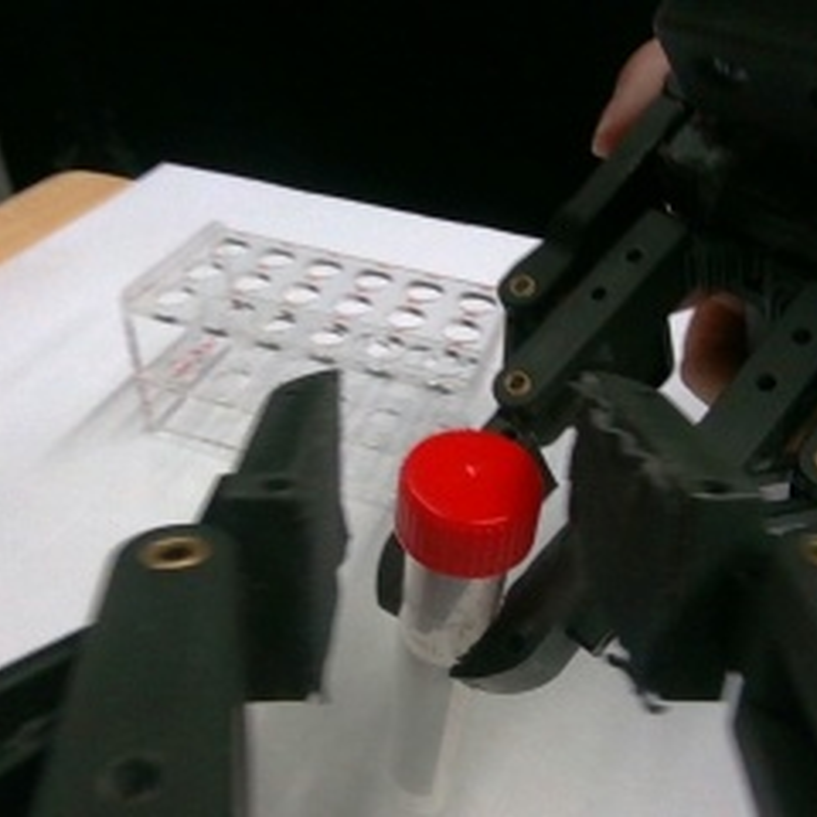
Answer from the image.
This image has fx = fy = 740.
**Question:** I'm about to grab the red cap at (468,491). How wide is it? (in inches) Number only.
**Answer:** 0.8

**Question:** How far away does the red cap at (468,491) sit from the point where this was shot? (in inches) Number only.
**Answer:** 4.1

